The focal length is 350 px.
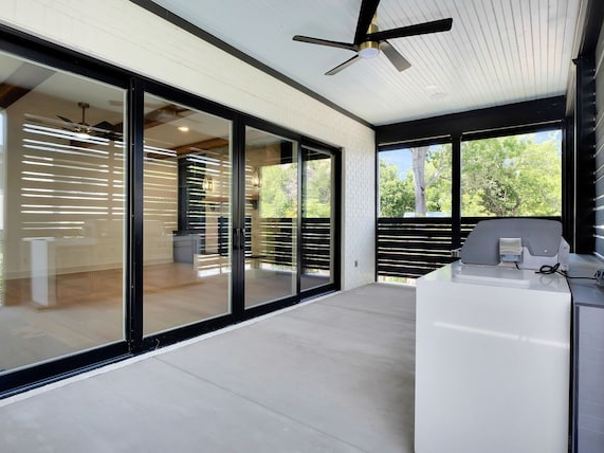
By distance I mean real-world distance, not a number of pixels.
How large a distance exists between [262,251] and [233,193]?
3.14 feet

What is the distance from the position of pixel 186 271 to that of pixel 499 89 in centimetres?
496

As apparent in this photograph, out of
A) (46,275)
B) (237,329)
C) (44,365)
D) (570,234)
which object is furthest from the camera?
(570,234)

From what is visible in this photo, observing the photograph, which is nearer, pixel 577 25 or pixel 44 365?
pixel 44 365

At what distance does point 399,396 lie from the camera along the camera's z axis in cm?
235

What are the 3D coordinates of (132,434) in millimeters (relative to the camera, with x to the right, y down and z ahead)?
(-930, 1141, 1874)

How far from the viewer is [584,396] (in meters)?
1.32

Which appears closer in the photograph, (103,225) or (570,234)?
(103,225)

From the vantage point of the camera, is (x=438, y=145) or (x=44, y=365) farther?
(x=438, y=145)

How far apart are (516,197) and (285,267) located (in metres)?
3.87

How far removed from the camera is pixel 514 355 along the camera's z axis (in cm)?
146

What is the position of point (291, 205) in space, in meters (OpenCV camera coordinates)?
(-0.16, -0.30, 4.99)

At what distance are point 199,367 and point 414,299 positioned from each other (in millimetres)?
3630

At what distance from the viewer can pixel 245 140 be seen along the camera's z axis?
413cm

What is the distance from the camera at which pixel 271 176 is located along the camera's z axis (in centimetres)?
463

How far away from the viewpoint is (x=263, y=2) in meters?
3.04

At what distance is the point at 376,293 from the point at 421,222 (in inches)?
64.5

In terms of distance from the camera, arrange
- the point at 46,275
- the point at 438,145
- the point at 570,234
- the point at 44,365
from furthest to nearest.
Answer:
the point at 438,145 > the point at 570,234 > the point at 46,275 > the point at 44,365

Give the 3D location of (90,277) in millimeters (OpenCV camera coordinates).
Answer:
(-1910, 463, 3069)

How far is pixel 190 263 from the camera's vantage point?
3.73 meters

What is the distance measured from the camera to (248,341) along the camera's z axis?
11.1 feet

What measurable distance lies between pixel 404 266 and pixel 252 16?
494 cm

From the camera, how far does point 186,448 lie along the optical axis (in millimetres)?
1779
